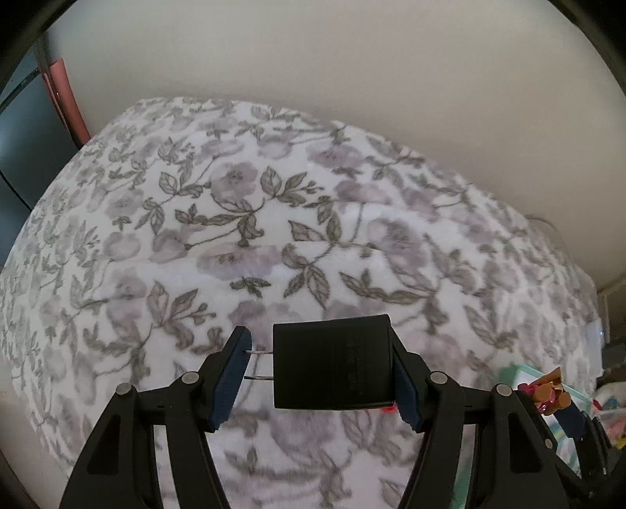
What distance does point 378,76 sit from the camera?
268 mm

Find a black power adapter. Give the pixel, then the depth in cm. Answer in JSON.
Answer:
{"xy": [333, 361], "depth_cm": 9.2}

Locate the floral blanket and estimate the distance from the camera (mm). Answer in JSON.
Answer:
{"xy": [235, 235], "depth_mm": 241}

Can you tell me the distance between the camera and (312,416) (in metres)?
0.174

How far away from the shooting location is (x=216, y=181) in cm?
27.3

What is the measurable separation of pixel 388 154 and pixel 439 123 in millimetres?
109

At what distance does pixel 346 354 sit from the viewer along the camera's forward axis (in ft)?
0.304

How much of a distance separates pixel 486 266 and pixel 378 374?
251mm

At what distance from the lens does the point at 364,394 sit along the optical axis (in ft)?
0.280

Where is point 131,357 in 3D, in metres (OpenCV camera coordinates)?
(-0.179, 0.087, 0.176)

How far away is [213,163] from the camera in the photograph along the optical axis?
0.941 feet

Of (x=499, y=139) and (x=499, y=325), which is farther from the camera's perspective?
(x=499, y=139)

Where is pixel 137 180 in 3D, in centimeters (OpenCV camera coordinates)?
(-26.1, -13.3, 27.3)

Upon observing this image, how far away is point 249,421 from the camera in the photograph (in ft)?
0.550

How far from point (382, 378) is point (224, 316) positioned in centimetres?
15.9

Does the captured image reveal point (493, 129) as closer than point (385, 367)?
No

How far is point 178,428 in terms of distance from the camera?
0.157 ft

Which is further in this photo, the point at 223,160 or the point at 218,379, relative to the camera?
the point at 223,160

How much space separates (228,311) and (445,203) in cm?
29.6
